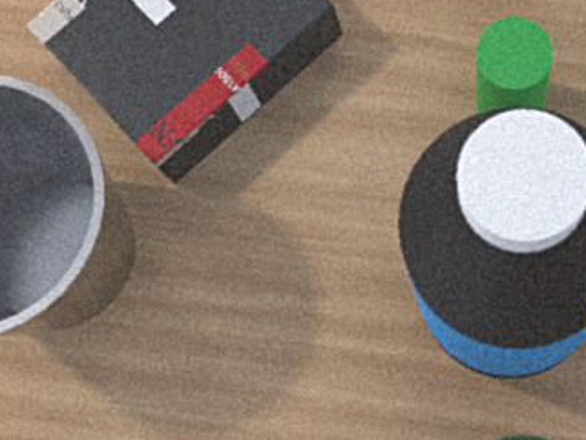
Question: Guess how far the bottle at (x=517, y=256) is from the lens.
Options: 162 mm | 275 mm | 466 mm
Answer: 275 mm

Question: The bottle at (x=517, y=256) to the cylinder at (x=513, y=64), how far?
Options: 118 mm | 56 mm
Answer: 118 mm

Question: the cylinder at (x=513, y=64) further from lens than point (x=72, y=240)
Options: Yes | No
Answer: No

